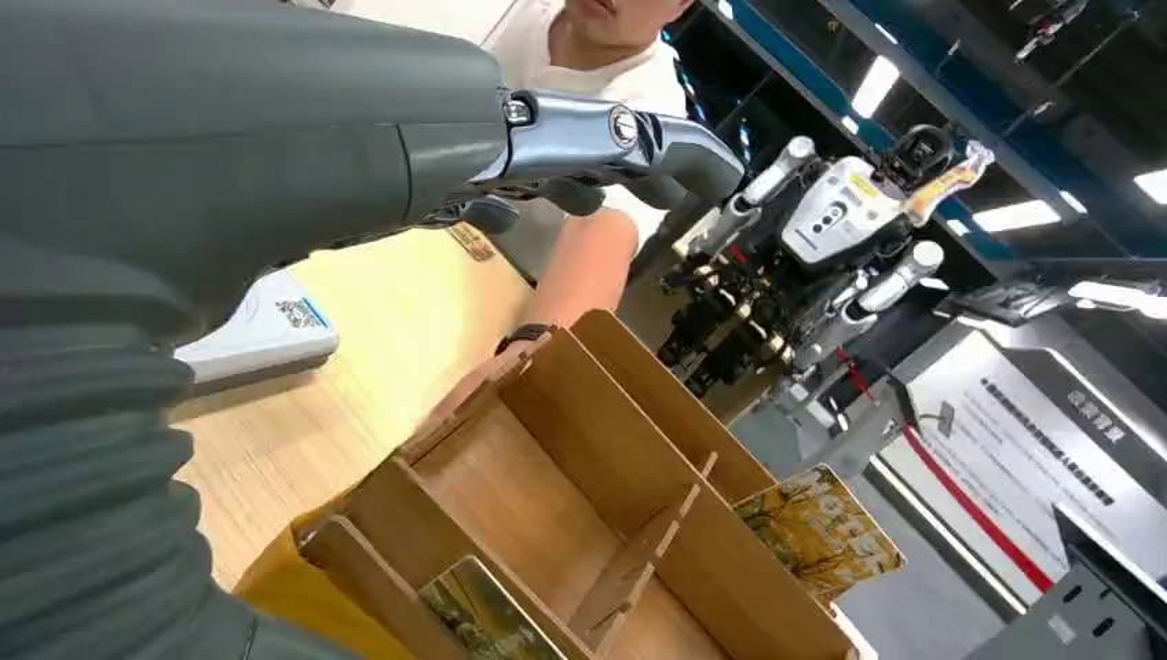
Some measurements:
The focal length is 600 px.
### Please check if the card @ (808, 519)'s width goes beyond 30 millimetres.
Yes

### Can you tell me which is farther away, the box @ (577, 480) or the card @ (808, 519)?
The box

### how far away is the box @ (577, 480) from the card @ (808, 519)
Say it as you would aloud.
One hundred eight millimetres

